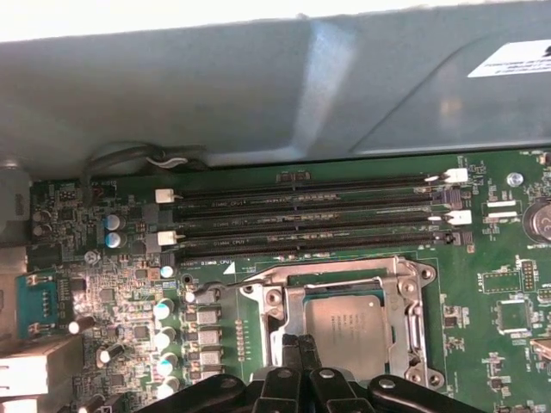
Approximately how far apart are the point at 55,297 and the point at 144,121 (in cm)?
12.3

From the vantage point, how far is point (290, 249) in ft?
0.583

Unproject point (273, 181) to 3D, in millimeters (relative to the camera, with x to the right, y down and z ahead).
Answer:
(-1, -16, 180)

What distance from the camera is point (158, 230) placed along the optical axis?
179 millimetres

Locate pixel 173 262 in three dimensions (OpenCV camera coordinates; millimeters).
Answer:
(-48, 25, 160)

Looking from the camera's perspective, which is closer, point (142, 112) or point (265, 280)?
point (142, 112)

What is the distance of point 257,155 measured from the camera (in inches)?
6.80

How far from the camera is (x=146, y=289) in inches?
7.05

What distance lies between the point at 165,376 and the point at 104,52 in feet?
0.536

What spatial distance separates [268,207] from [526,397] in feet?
0.553

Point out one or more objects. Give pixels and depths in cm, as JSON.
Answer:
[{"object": "grey case wall", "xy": [258, 85], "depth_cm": 8.8}, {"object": "cpu cover", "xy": [402, 301], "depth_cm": 17.2}]

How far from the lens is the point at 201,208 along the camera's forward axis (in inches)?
7.03

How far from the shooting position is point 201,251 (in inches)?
7.01

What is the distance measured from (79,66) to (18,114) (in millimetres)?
37

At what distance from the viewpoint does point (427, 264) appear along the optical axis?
0.587 ft

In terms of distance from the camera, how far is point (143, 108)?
0.101m

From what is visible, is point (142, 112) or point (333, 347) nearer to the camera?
point (142, 112)
